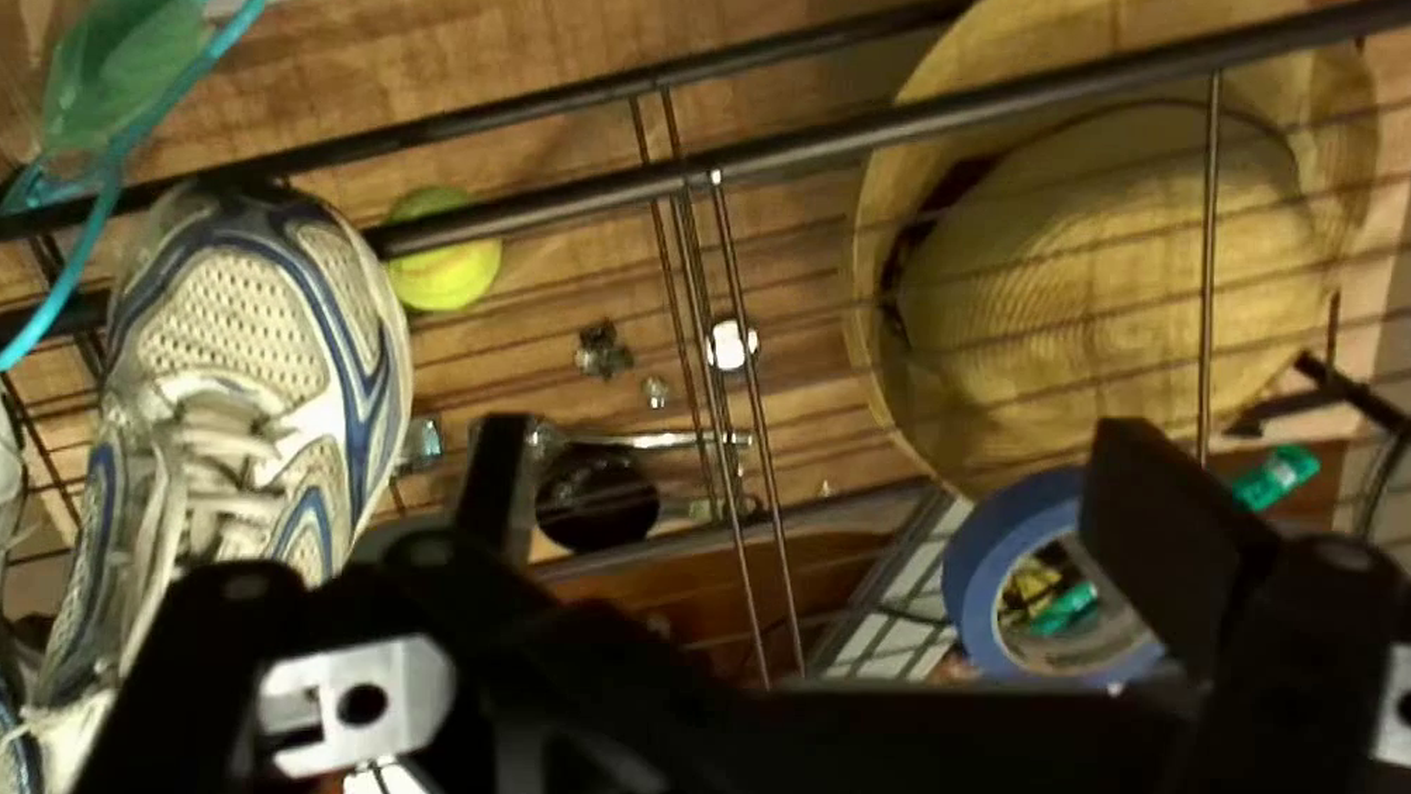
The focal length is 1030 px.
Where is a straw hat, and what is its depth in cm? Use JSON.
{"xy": [1024, 334], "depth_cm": 50.0}
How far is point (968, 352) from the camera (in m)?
0.522
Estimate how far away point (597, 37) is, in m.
0.657
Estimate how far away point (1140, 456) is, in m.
0.144
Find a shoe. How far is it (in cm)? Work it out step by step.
Pixel: (260, 372)
Opposite edges: (97, 434), (384, 489)
Apparent span = √((384 - 97)² + (489 - 434)²) = 292 px
Actual span ≈ 9.8 cm
Distance from the camera = focal length × actual span / apparent span = 1030 × 9.8 / 292 = 34.6 cm
